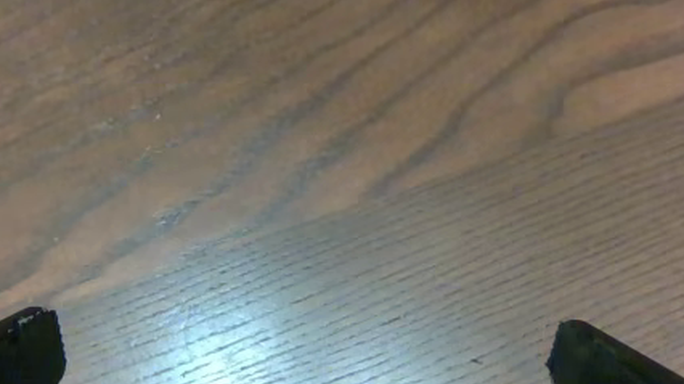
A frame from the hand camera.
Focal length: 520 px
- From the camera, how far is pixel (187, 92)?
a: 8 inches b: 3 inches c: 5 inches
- a
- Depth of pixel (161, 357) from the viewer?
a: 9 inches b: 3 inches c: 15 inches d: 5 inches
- a
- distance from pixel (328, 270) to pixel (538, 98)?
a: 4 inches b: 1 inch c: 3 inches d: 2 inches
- a
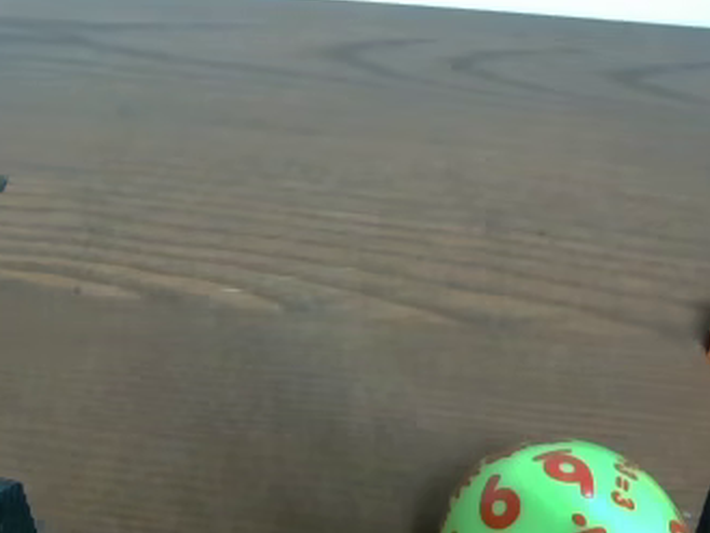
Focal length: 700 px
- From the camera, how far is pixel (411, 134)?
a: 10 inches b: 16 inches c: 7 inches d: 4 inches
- b
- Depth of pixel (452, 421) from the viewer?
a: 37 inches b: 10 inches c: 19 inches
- b
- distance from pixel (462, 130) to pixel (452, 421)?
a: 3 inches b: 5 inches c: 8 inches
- c
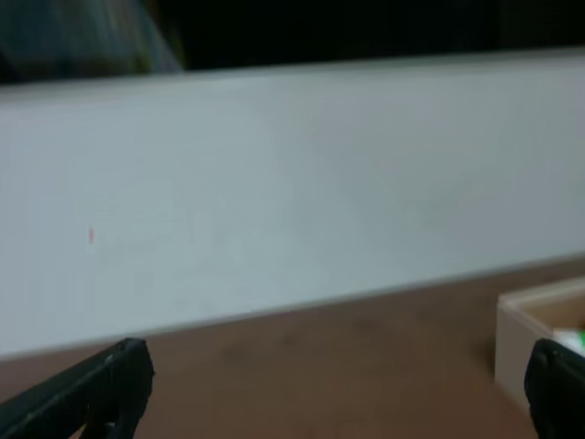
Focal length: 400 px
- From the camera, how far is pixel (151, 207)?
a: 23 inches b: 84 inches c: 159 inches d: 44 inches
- a
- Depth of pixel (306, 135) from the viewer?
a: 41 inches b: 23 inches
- b
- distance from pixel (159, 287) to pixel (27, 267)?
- 7 inches
